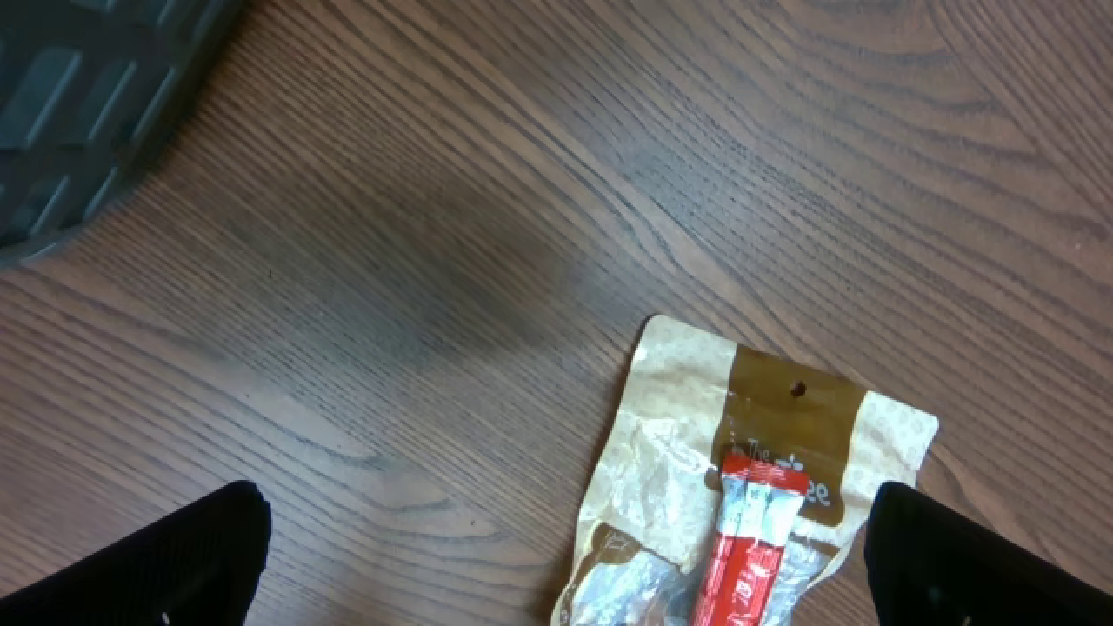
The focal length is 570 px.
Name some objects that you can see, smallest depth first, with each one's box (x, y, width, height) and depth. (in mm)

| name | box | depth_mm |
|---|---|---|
| dark green plastic basket | [0, 0, 243, 266] | 152 |
| red stick packet | [690, 454, 119, 172] | 231 |
| beige plastic pouch | [551, 316, 386, 310] | 254 |

